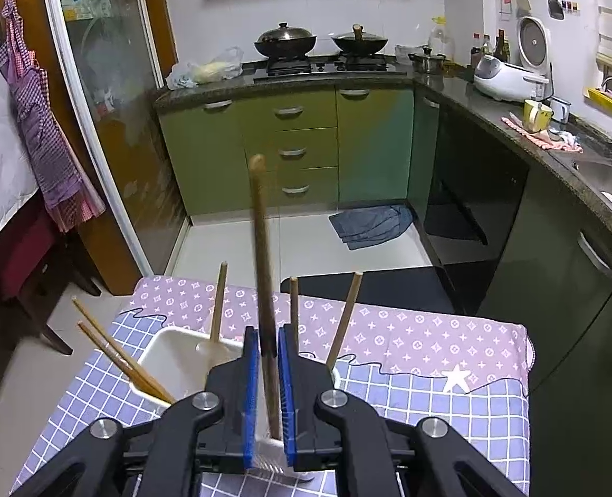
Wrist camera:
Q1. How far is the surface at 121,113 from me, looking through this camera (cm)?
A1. 112.0

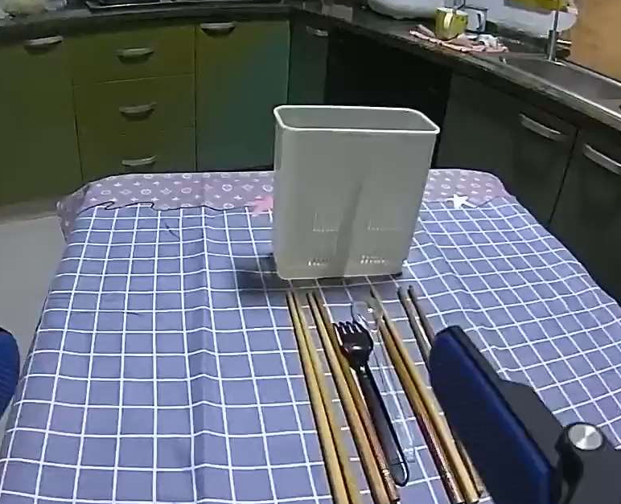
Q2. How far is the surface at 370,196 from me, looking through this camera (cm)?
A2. 44.8

